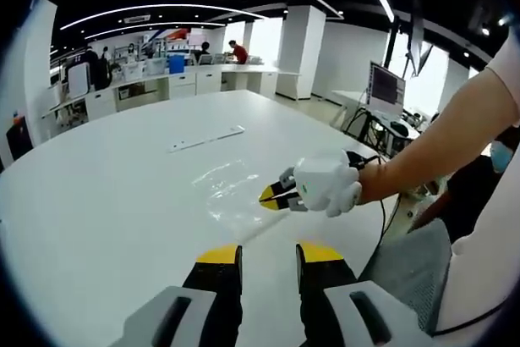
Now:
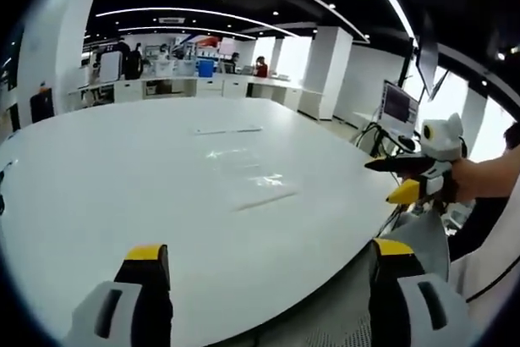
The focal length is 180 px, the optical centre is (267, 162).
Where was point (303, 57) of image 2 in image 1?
[276, 39]
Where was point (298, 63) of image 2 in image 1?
[270, 45]
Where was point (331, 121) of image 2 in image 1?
[309, 99]
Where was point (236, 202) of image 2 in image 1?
[232, 236]
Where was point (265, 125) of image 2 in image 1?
[246, 125]
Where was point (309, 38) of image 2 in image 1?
[280, 19]
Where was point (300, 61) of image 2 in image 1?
[273, 43]
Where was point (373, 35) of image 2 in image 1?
[347, 11]
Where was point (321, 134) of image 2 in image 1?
[307, 124]
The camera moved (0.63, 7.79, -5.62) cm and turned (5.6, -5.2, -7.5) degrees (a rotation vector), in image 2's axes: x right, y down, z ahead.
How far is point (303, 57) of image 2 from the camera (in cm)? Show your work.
In image 1: (276, 39)
Lens distortion: too large to triangulate
Estimated depth: about 479.8 cm
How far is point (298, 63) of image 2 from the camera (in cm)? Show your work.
In image 1: (270, 45)
Lens distortion: too large to triangulate
Estimated depth: about 502.7 cm
